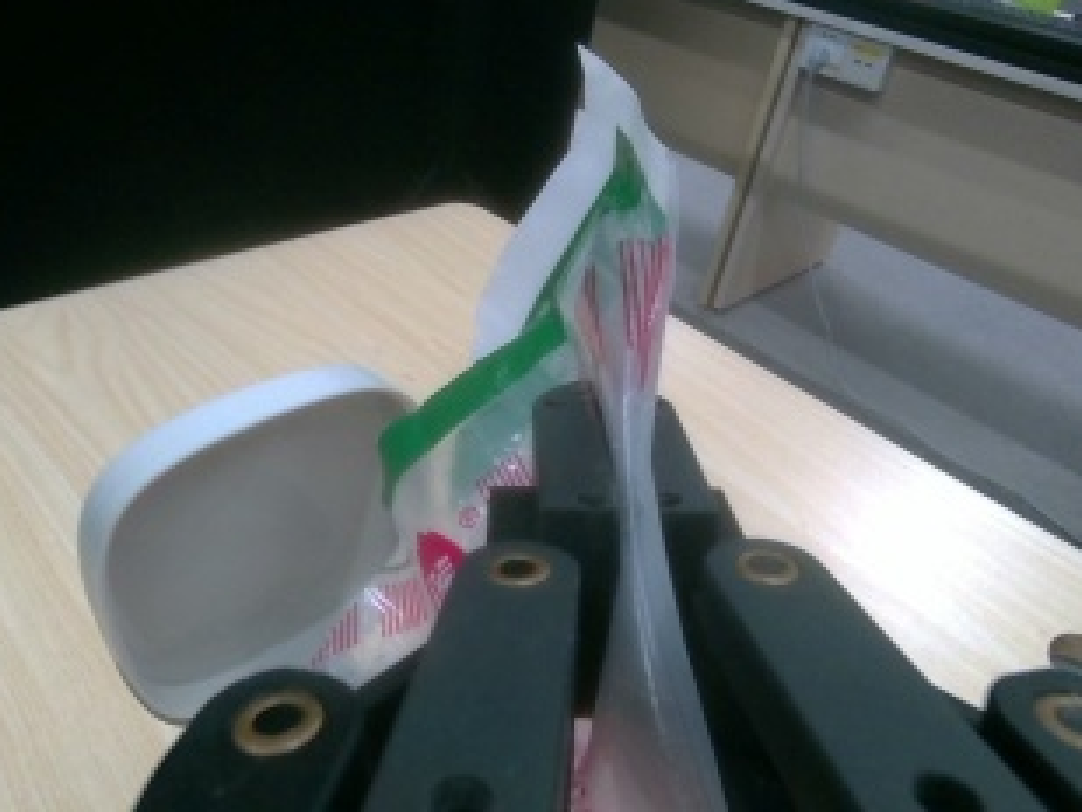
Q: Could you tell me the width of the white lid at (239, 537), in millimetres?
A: 63
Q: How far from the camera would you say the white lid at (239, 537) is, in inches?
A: 6.1
